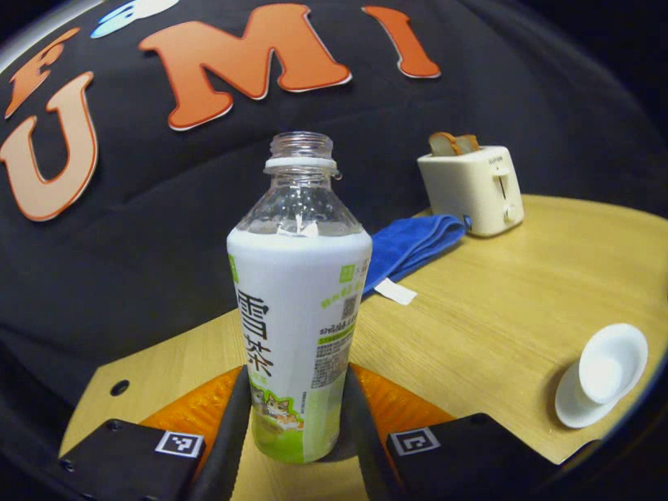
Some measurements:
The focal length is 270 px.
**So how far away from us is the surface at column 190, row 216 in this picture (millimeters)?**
422

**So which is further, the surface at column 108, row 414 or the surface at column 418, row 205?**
surface at column 418, row 205

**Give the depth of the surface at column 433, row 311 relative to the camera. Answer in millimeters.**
325

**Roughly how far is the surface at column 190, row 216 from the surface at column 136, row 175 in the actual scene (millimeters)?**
142

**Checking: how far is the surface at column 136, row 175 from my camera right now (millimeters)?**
354

